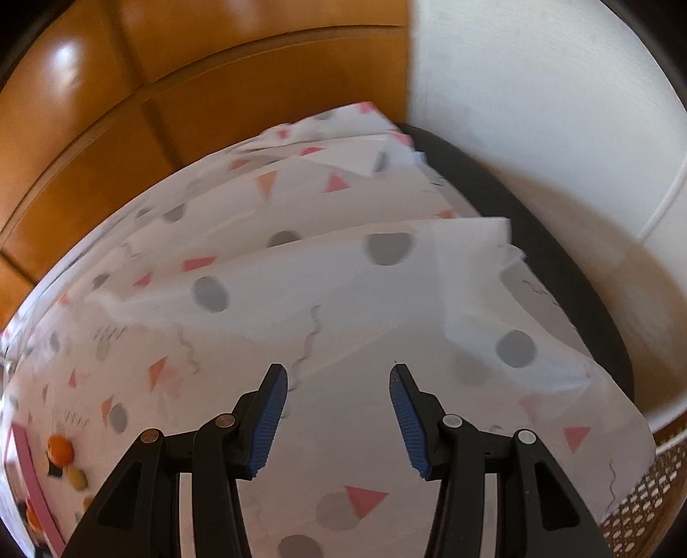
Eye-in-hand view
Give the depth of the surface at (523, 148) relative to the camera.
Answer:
228 mm
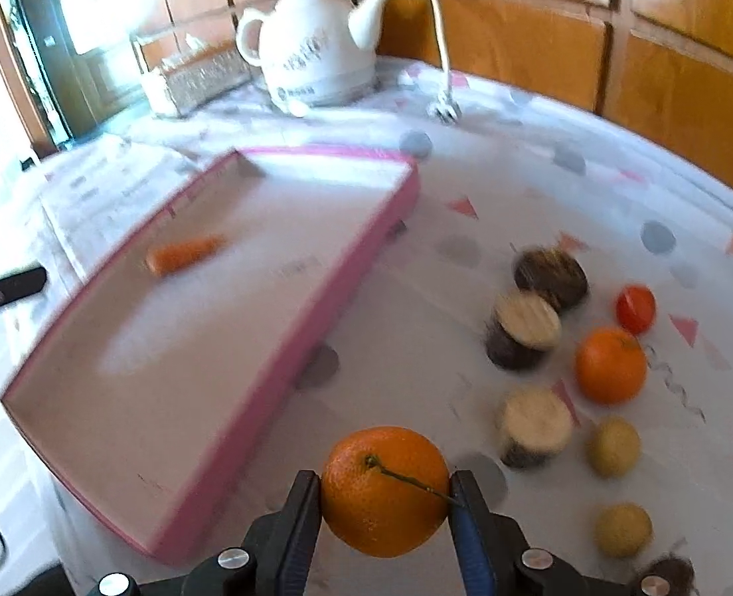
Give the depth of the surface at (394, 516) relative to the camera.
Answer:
96 mm
